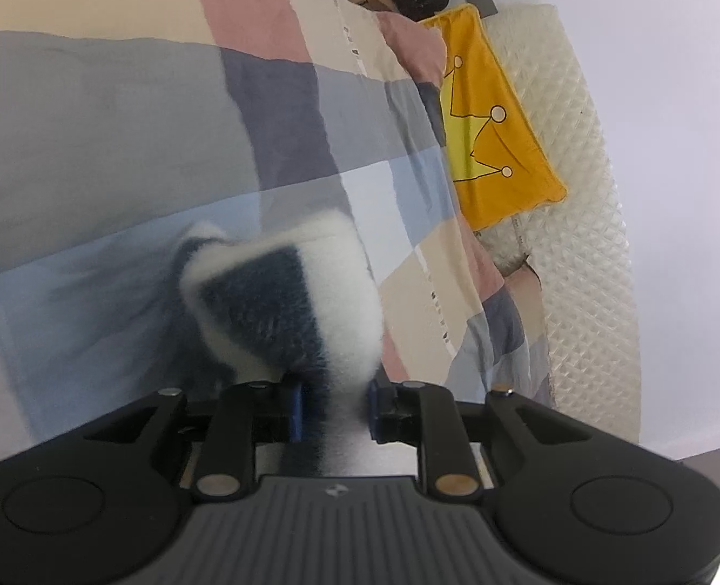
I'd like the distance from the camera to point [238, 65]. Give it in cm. About 37.5cm.
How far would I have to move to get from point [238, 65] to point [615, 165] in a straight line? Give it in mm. They're about 1260mm apart.
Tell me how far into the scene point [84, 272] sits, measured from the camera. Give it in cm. I'd say 21.4cm.
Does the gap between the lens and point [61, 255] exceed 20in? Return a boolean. False
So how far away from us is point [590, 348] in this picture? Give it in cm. Depth: 126.6cm.
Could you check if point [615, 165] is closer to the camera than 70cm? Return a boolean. False
